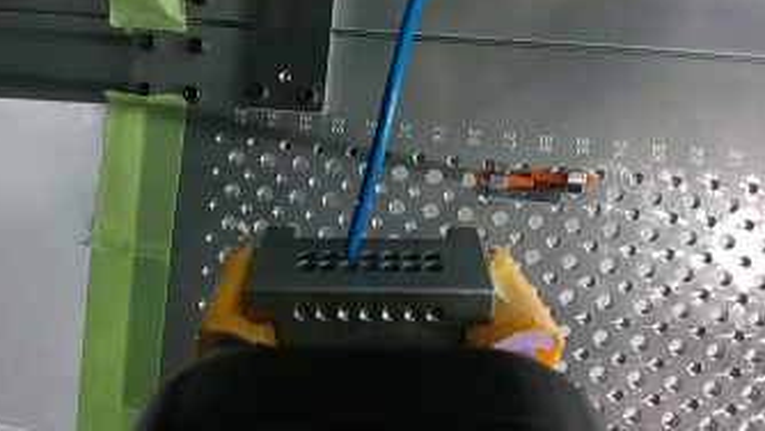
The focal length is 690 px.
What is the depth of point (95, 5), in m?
0.438
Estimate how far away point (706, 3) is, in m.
0.380
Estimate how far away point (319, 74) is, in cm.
40.4
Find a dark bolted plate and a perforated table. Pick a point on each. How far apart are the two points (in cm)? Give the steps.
Dark bolted plate: at (292, 24), depth ≈ 40.8 cm
Perforated table: at (674, 338), depth ≈ 38.0 cm
Difference across the image ≈ 27.8 cm
Depth difference = 40.8 − 38.0 = 2.8 cm
Distance = √(difference across the image² + depth difference²) = √(27.8² + 2.8²) = 27.9 cm
